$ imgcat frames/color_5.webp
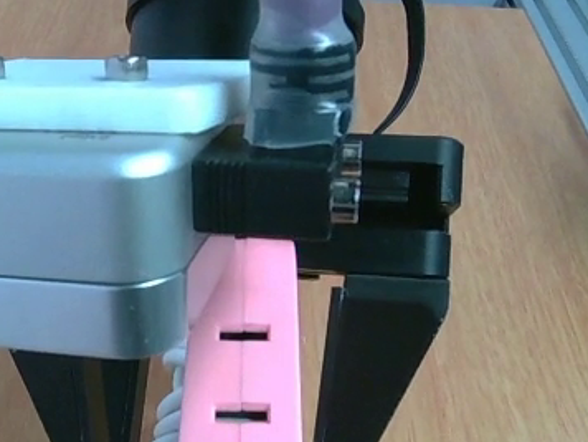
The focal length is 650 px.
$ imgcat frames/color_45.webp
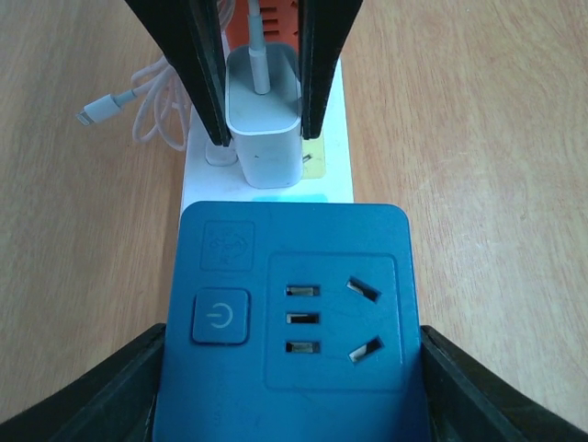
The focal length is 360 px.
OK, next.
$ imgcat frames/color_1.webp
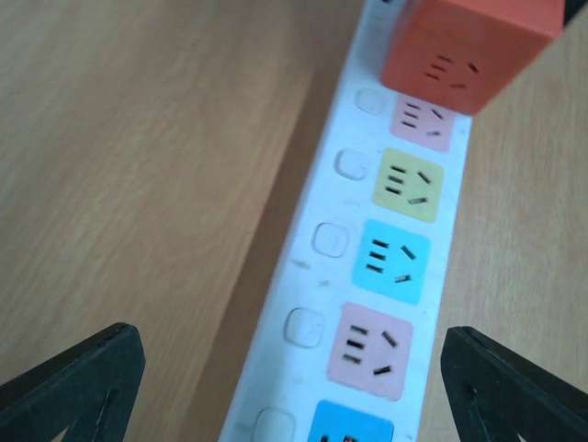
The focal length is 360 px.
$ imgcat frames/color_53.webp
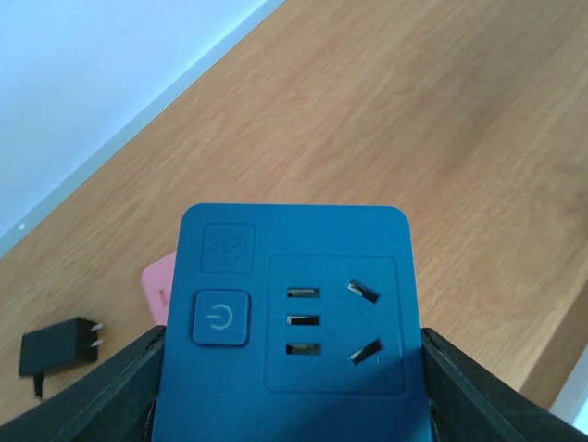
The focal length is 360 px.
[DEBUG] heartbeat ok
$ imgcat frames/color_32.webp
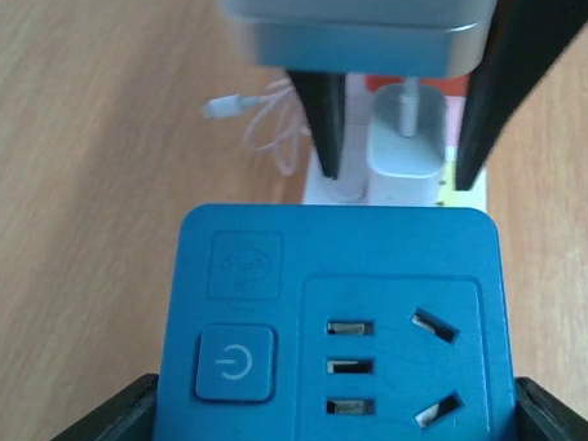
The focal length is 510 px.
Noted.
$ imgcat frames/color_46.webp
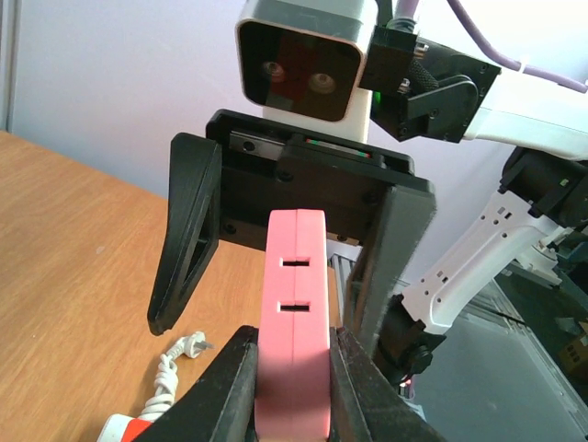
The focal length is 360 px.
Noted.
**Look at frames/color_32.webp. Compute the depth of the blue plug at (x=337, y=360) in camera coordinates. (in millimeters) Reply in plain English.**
The scene depth at the blue plug at (x=337, y=360) is 84mm.

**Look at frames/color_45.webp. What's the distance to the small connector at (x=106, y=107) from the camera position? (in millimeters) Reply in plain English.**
The small connector at (x=106, y=107) sits 166mm from the camera.

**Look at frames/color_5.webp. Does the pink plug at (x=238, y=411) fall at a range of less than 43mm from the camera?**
No

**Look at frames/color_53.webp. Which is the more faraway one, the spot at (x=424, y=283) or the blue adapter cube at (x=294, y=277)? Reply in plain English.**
Of the spot at (x=424, y=283) and the blue adapter cube at (x=294, y=277), the one with the larger depth is the spot at (x=424, y=283).

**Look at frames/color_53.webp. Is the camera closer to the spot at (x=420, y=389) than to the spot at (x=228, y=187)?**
Yes

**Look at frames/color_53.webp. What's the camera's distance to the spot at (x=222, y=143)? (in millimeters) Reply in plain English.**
Looking through the camera, the spot at (x=222, y=143) is about 359mm away.

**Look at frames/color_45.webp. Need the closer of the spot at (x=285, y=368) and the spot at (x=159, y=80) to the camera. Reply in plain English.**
Of the two, the spot at (x=285, y=368) and the spot at (x=159, y=80), the one nearest the camera is the spot at (x=285, y=368).

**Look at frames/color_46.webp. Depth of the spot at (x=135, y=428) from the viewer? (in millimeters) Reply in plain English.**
The spot at (x=135, y=428) is at a depth of 280mm.

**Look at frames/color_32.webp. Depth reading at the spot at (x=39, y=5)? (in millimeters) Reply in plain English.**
The range from the camera to the spot at (x=39, y=5) is 351mm.

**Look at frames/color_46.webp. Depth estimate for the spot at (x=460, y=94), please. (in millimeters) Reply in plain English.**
Along the camera's viewing axis, the spot at (x=460, y=94) is 222mm out.

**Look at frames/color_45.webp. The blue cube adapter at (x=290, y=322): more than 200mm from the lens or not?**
No

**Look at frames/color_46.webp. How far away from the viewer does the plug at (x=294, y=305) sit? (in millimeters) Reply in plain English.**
From the lens, the plug at (x=294, y=305) is about 88mm away.

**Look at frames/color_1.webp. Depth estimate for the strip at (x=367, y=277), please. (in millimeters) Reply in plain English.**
Along the camera's viewing axis, the strip at (x=367, y=277) is 166mm out.

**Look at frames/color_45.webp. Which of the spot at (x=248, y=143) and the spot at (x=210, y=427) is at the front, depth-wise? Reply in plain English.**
From the camera's viewpoint, the closer of the spot at (x=248, y=143) and the spot at (x=210, y=427) is the spot at (x=210, y=427).

